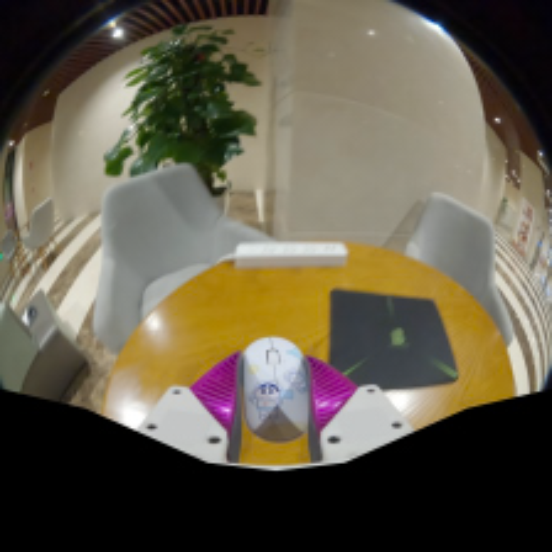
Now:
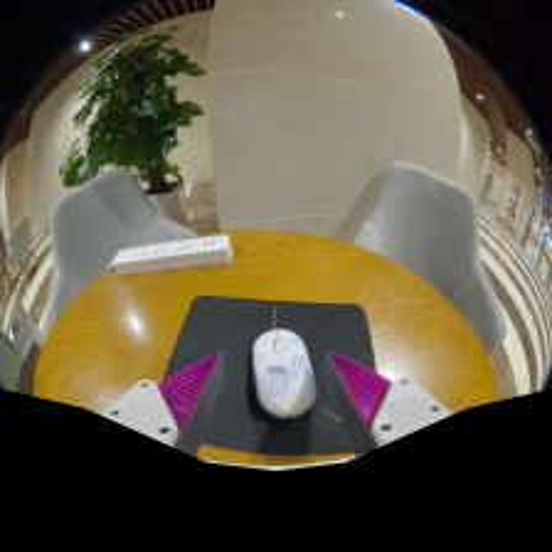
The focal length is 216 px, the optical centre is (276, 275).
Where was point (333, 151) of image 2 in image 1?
[387, 180]
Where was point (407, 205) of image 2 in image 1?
[441, 231]
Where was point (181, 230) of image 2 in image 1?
[254, 233]
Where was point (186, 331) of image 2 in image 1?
[332, 313]
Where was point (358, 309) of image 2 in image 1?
[431, 303]
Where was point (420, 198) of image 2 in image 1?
[451, 225]
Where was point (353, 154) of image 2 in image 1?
[401, 183]
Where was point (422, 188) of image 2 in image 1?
[453, 217]
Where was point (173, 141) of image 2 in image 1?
[236, 148]
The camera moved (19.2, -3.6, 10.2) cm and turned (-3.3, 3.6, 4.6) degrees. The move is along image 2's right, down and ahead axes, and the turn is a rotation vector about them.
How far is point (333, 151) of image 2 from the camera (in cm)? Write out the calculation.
Same point in image 1: (387, 180)
Lens distortion: too large to triangulate
Depth ≈ 71.8 cm
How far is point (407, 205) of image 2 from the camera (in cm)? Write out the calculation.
Same point in image 1: (441, 231)
Lens distortion: too large to triangulate
Depth ≈ 73.2 cm
